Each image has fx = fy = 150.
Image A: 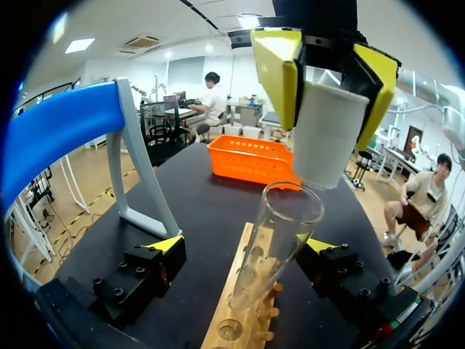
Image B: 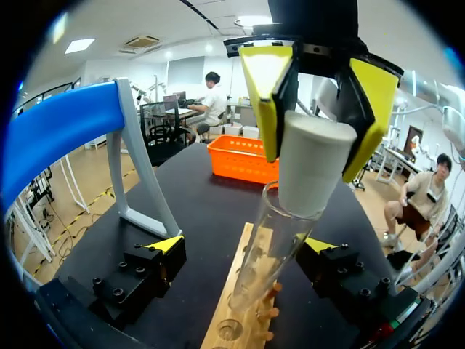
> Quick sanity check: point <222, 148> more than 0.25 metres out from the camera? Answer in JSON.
{"result": true}
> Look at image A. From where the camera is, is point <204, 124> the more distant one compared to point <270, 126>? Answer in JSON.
{"result": true}
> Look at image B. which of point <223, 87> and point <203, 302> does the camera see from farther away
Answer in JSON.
{"result": "point <223, 87>"}
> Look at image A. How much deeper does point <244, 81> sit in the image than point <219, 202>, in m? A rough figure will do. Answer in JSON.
{"result_m": 3.9}
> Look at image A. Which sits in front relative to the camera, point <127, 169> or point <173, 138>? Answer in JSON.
{"result": "point <173, 138>"}
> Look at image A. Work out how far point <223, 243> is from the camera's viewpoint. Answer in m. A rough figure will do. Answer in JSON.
{"result_m": 0.3}
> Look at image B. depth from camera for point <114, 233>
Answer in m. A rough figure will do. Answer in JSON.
{"result_m": 0.2}
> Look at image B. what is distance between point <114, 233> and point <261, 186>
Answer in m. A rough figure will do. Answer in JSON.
{"result_m": 0.4}
